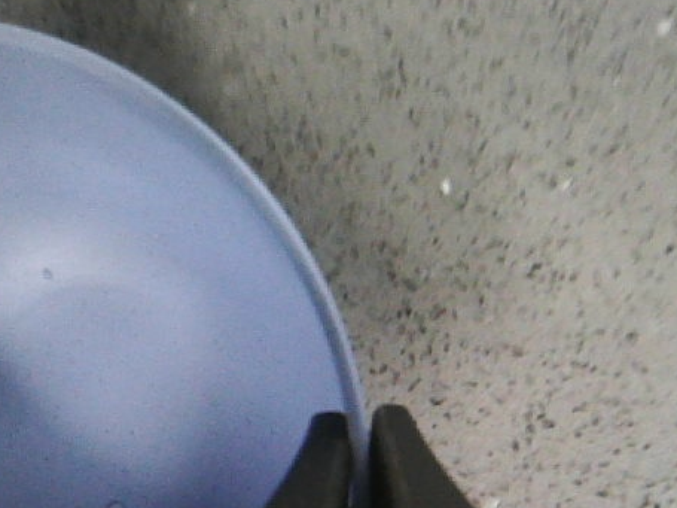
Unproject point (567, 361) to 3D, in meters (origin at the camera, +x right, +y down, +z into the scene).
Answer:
(0.060, 0.028, 0.189)

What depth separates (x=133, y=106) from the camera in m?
0.144

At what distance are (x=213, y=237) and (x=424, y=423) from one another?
7.8cm

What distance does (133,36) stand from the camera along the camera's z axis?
0.698 feet

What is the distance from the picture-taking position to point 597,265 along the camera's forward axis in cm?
19.0

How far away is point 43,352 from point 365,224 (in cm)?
8.6

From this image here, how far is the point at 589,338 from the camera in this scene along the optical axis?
18.8 cm

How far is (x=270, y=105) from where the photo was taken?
0.673 ft

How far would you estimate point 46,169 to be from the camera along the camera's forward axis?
5.98 inches

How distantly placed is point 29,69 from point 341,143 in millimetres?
87

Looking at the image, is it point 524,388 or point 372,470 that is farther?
point 524,388

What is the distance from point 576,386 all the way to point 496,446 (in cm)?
2.6

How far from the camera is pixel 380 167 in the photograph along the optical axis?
0.200 metres

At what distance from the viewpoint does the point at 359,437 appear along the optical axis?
0.339ft

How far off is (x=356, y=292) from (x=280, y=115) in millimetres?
54

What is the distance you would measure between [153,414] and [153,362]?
0.012 m

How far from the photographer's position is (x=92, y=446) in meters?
0.168

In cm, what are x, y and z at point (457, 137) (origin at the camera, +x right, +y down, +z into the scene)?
(3.2, -3.2, 19.8)

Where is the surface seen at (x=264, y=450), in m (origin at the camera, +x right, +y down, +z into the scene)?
(-0.016, 0.042, 0.155)

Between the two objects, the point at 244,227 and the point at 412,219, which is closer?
the point at 244,227

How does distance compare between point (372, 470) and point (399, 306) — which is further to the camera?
point (399, 306)

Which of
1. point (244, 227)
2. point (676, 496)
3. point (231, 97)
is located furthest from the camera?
point (231, 97)

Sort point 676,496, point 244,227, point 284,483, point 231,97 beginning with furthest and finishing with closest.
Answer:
1. point 231,97
2. point 676,496
3. point 244,227
4. point 284,483
